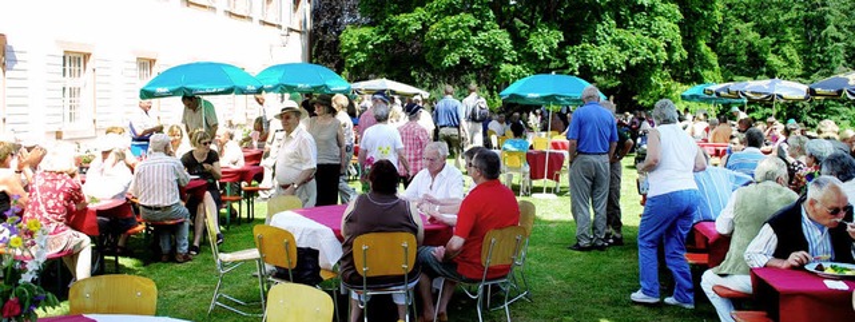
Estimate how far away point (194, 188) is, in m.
10.047
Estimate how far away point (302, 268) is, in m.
6.977
